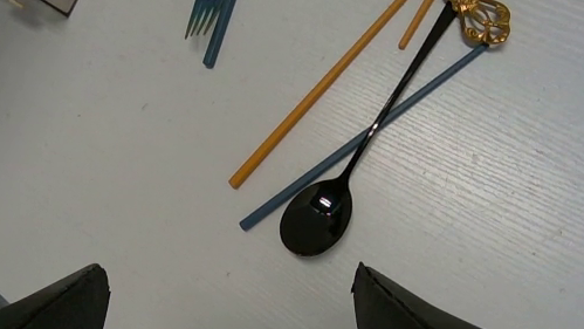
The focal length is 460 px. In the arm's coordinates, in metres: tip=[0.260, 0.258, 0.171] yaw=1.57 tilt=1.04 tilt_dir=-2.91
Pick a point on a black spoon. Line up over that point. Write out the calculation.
Black spoon: at (315, 218)
Going straight down, the gripper lands at: (327, 275)
Error right in the picture ~ -0.003 m
Error up in the picture ~ 0.035 m
Picture right, in the arm's axes = (cos(yaw), sin(yaw)) = (cos(1.57), sin(1.57)) = (0.001, 1.000)
Picture up, in the arm's axes = (-sin(yaw), cos(yaw)) = (-1.000, 0.001)
Move = error right * picture right + error up * picture up = -0.003 * (0.001, 1.000) + 0.035 * (-1.000, 0.001) = (-0.035, -0.003) m
New position = tip + move = (0.260, 0.258) + (-0.035, -0.003) = (0.225, 0.255) m
Length of the move = sqrt((-0.035)**2 + (-0.003)**2) = 0.035 m
Already lined up (within 0.02 m)? 0.035 >= 0.02, so no
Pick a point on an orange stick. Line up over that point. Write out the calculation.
Orange stick: at (362, 42)
Going straight down, the gripper lands at: (327, 275)
Error right in the picture ~ 0.025 m
Error up in the picture ~ 0.149 m
Picture right, in the arm's axes = (cos(yaw), sin(yaw)) = (cos(1.57), sin(1.57)) = (0.001, 1.000)
Picture up, in the arm's axes = (-sin(yaw), cos(yaw)) = (-1.000, 0.001)
Move = error right * picture right + error up * picture up = 0.025 * (0.001, 1.000) + 0.149 * (-1.000, 0.001) = (-0.149, 0.025) m
New position = tip + move = (0.260, 0.258) + (-0.149, 0.025) = (0.111, 0.283) m
Length of the move = sqrt((-0.149)**2 + 0.025**2) = 0.151 m
Already lined up (within 0.02 m)? 0.151 >= 0.02, so no
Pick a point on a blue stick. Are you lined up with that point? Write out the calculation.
Blue stick: at (432, 86)
Going straight down, the gripper lands at: (327, 275)
Error right in the picture ~ 0.066 m
Error up in the picture ~ 0.115 m
Picture right, in the arm's axes = (cos(yaw), sin(yaw)) = (cos(1.57), sin(1.57)) = (0.001, 1.000)
Picture up, in the arm's axes = (-sin(yaw), cos(yaw)) = (-1.000, 0.001)
Move = error right * picture right + error up * picture up = 0.066 * (0.001, 1.000) + 0.115 * (-1.000, 0.001) = (-0.115, 0.066) m
New position = tip + move = (0.260, 0.258) + (-0.115, 0.066) = (0.145, 0.324) m
Length of the move = sqrt((-0.115)**2 + 0.066**2) = 0.133 m
Lined up (within 0.02 m)? 0.133 >= 0.02, so no
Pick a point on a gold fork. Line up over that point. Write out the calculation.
Gold fork: at (485, 18)
Going straight down, the gripper lands at: (327, 275)
Error right in the picture ~ 0.096 m
Error up in the picture ~ 0.152 m
Picture right, in the arm's axes = (cos(yaw), sin(yaw)) = (cos(1.57), sin(1.57)) = (0.001, 1.000)
Picture up, in the arm's axes = (-sin(yaw), cos(yaw)) = (-1.000, 0.001)
Move = error right * picture right + error up * picture up = 0.096 * (0.001, 1.000) + 0.152 * (-1.000, 0.001) = (-0.152, 0.096) m
New position = tip + move = (0.260, 0.258) + (-0.152, 0.096) = (0.108, 0.354) m
Length of the move = sqrt((-0.152)**2 + 0.096**2) = 0.180 m
Already lined up (within 0.02 m)? 0.180 >= 0.02, so no
